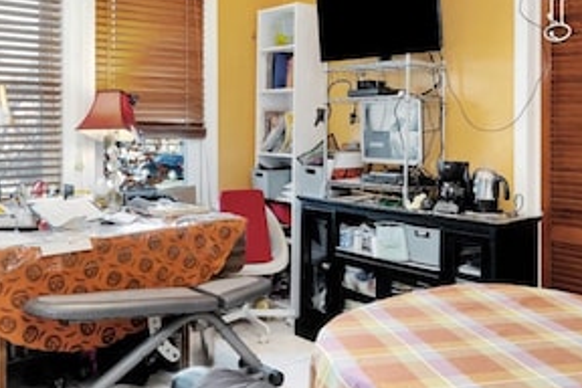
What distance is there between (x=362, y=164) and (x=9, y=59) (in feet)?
7.15

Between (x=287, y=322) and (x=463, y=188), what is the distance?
158cm

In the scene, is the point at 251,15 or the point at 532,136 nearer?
the point at 532,136

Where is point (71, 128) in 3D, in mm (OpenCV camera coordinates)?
(-1283, -390, 3743)

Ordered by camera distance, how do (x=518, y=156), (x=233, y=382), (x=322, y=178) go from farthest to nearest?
1. (x=322, y=178)
2. (x=518, y=156)
3. (x=233, y=382)

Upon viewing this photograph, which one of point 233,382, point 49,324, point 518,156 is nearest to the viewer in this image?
point 233,382

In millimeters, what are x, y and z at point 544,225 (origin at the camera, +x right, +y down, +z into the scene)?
(1310, 151, 3415)

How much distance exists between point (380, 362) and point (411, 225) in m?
2.30

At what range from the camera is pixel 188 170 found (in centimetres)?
444

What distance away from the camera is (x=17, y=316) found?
276 centimetres

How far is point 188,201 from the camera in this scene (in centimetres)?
438

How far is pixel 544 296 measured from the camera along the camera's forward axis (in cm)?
178

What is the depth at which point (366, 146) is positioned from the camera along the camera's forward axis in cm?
397

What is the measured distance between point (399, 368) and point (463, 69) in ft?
8.87

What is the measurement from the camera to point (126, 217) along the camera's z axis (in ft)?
10.9

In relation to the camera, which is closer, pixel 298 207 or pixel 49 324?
pixel 49 324

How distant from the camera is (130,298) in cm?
271

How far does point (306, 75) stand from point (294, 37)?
10.7 inches

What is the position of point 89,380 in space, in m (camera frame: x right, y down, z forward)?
(-1.04, 0.95, 3.44)

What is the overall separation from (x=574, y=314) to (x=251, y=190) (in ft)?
8.91

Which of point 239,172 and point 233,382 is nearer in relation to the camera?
point 233,382

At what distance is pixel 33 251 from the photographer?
9.03 feet

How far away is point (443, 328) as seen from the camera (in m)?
1.50
